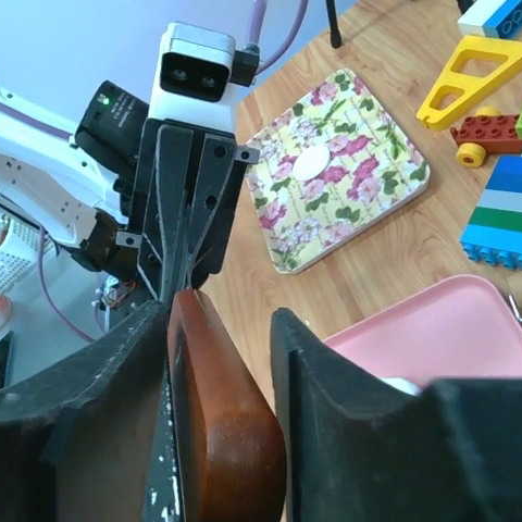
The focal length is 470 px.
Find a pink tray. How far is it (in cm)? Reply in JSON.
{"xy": [449, 334], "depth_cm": 42.0}
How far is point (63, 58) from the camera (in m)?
0.842
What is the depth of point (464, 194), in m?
0.483
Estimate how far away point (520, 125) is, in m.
0.427
